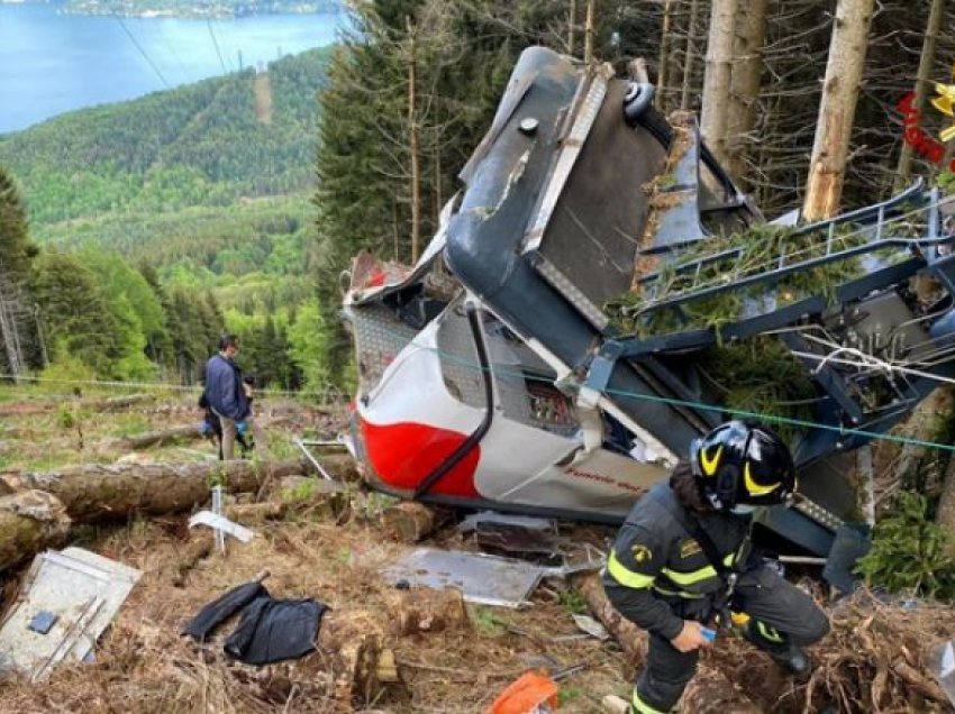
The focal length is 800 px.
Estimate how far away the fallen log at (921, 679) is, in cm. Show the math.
Edge pixels: (894, 666), (949, 701)
Real size ~ 22.4 cm
Size in pixels = sqrt((949 - 894)**2 + (701 - 666)**2) = 65 px
Depth = focal length * real size / size in pixels = 800 * 22.4 / 65 = 275.7 cm
